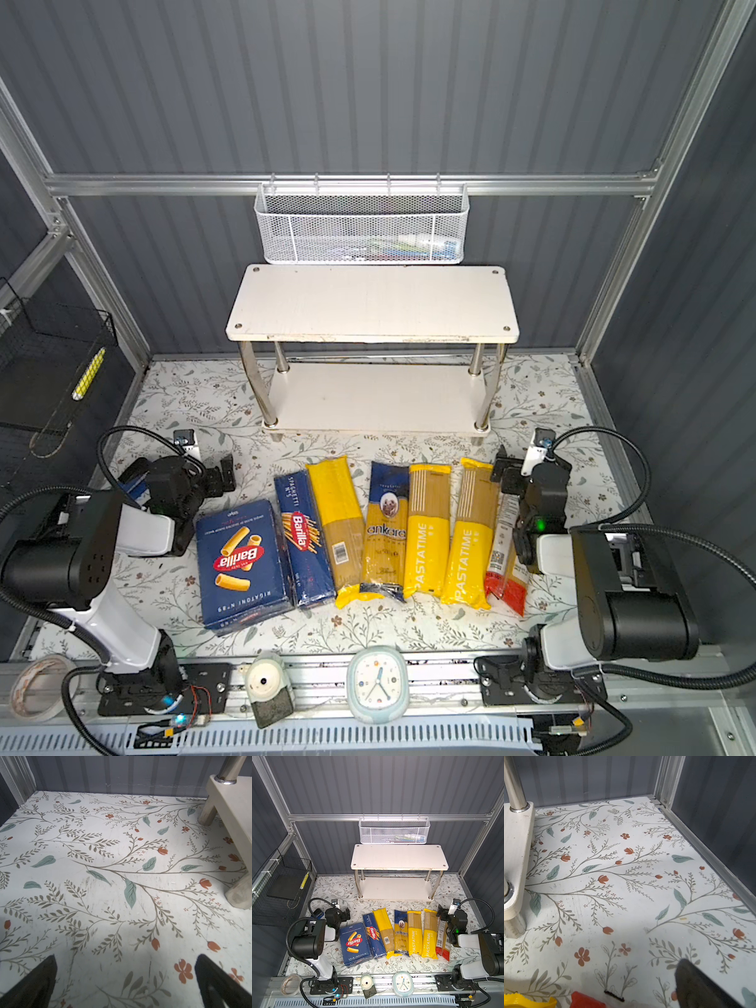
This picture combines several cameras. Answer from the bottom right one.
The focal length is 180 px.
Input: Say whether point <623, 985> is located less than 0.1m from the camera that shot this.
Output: No
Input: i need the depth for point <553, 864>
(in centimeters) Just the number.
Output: 26.9
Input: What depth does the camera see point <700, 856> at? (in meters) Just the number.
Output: 0.323
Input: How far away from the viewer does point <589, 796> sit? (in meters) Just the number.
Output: 0.437
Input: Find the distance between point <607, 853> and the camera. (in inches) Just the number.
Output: 11.9
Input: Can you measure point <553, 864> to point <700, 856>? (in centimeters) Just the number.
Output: 23.3
